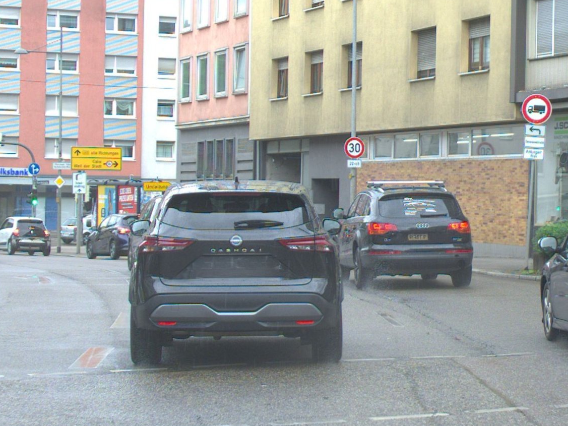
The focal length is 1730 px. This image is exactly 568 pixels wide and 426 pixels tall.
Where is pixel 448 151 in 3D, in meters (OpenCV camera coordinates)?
(5.25, -1.94, 54.87)

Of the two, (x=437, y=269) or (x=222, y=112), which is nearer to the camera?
(x=437, y=269)

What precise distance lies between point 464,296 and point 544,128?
54.1ft

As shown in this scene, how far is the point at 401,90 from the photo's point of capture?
49.3 m

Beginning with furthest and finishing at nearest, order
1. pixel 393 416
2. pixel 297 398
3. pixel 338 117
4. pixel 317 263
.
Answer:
pixel 338 117 > pixel 317 263 > pixel 297 398 > pixel 393 416

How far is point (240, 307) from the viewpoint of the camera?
13880 mm

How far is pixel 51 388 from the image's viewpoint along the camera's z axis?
13.5m

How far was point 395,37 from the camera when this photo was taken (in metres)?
49.8

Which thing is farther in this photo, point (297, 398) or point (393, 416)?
point (297, 398)

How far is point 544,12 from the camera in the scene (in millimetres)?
41361

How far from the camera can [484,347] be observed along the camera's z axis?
17.0 meters

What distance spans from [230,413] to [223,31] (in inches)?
2197

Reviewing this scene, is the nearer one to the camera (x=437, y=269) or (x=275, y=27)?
(x=437, y=269)

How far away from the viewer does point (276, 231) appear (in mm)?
14002

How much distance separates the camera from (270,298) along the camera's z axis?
13947mm

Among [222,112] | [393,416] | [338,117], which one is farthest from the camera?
[222,112]

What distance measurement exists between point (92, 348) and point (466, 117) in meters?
29.2

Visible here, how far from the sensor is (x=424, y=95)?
1881 inches

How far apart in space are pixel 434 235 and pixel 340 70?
26458 millimetres

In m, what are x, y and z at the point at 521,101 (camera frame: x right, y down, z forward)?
(5.82, -2.73, 42.18)

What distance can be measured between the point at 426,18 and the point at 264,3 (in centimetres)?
1512

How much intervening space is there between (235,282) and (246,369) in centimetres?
93

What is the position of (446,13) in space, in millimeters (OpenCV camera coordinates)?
(4378, -5345, 46419)
